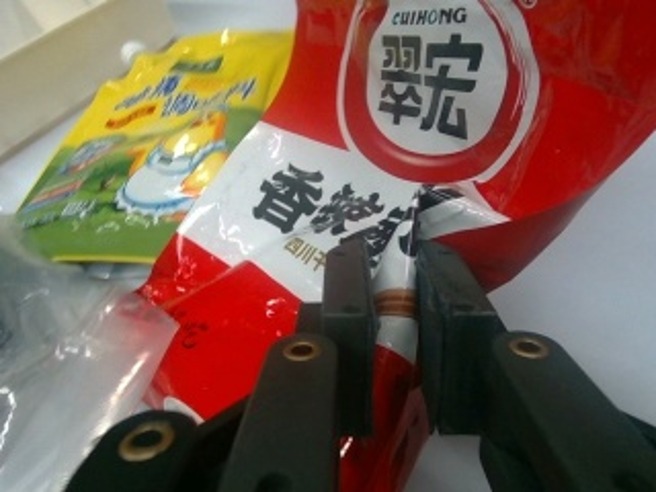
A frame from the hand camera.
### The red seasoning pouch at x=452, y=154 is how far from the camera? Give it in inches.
Around 5.6 in

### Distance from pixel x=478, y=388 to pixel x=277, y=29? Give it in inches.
Around 13.1 in

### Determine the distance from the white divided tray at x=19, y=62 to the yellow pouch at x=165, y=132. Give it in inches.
Around 5.0 in

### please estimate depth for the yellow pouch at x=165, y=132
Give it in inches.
Around 9.6 in

